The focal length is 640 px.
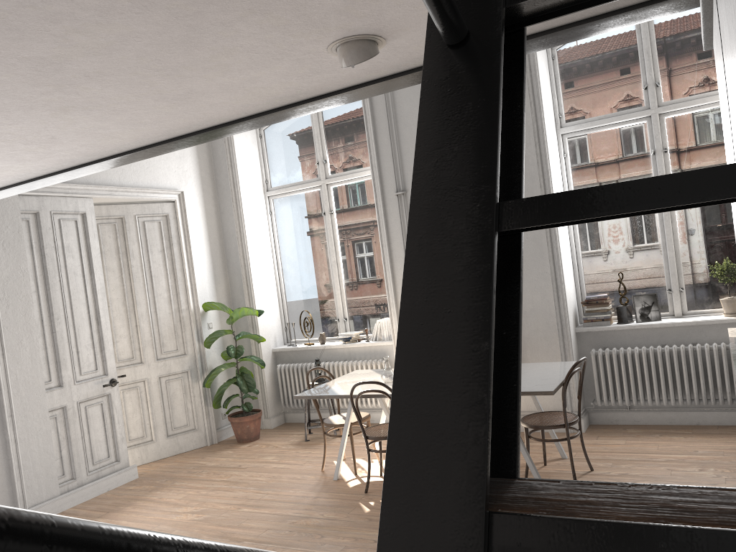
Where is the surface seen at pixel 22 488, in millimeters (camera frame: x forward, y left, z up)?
(5343, 2895, -1734)

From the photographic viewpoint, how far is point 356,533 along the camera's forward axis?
14.3 ft

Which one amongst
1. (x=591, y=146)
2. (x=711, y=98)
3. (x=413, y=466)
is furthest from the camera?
(x=591, y=146)

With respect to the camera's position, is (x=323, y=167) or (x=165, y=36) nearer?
(x=165, y=36)

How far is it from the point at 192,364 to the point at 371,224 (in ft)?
8.53

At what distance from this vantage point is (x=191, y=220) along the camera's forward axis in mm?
7411

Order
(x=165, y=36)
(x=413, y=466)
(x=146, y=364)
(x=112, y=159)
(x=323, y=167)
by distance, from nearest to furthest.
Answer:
(x=413, y=466) → (x=165, y=36) → (x=112, y=159) → (x=146, y=364) → (x=323, y=167)

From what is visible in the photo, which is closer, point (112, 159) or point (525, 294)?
point (112, 159)

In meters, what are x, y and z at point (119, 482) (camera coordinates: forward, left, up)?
(6.16, 2.40, -1.94)

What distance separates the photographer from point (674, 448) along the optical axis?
17.1 ft

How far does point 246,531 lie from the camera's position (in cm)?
463

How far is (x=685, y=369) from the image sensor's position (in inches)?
221

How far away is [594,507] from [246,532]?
4.62m

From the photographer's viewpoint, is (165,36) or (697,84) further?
(697,84)

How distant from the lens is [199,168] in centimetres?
762

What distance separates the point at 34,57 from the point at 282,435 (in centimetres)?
610

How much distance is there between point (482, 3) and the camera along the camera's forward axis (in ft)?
2.02

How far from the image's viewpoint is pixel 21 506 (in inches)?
210

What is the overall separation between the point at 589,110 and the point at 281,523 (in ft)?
15.4

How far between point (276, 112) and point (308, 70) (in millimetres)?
459

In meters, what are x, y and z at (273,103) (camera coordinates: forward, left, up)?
(2.44, 0.36, 0.68)

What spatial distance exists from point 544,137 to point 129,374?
4864mm

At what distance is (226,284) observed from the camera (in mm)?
7816
